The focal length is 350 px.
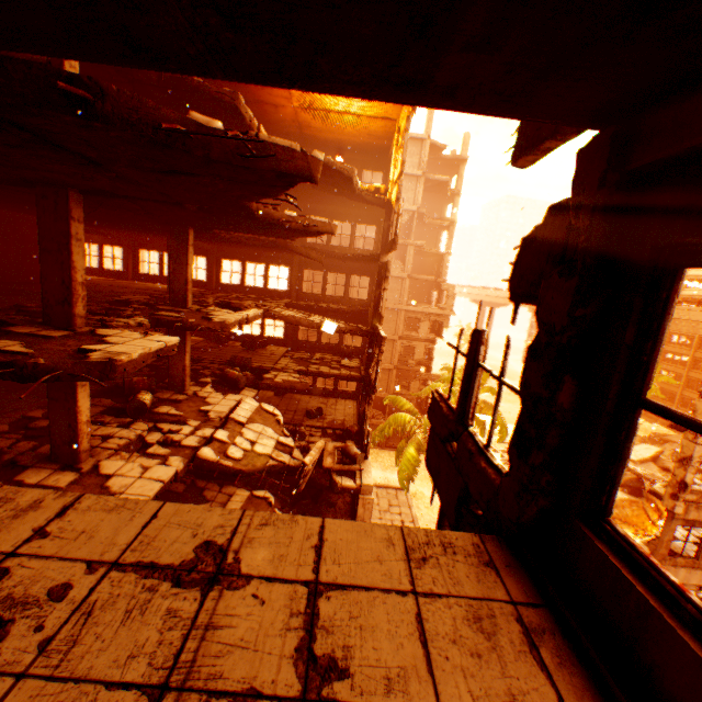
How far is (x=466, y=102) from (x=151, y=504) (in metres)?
3.14

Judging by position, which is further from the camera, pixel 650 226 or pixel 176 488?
pixel 176 488

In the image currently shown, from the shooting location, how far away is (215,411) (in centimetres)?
1118

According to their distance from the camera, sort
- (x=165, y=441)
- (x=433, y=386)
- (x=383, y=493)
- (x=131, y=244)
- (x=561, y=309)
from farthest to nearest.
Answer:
(x=433, y=386) > (x=383, y=493) > (x=131, y=244) > (x=165, y=441) > (x=561, y=309)

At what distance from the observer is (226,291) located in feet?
70.7

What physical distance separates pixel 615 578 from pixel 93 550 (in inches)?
110

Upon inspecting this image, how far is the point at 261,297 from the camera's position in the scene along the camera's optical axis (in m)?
20.6

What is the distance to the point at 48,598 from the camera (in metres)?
1.69

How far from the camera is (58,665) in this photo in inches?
56.2

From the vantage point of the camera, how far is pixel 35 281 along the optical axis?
14742 mm

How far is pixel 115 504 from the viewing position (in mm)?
2377

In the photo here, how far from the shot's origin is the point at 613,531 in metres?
1.88

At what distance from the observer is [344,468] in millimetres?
14039

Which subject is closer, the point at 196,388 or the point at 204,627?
the point at 204,627

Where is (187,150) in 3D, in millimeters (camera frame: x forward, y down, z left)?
(3439, -1962, 1607)

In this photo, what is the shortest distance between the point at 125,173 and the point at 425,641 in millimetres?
5897

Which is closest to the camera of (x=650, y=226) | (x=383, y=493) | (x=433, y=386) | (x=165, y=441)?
(x=650, y=226)

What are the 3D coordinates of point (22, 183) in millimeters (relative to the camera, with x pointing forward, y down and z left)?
(6766, -3224, 6332)

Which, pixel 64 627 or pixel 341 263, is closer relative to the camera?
pixel 64 627

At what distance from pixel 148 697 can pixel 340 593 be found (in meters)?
0.91

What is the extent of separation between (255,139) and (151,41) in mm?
1588

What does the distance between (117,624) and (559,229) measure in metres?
3.46

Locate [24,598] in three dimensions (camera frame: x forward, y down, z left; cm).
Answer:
(168, 118, 156)
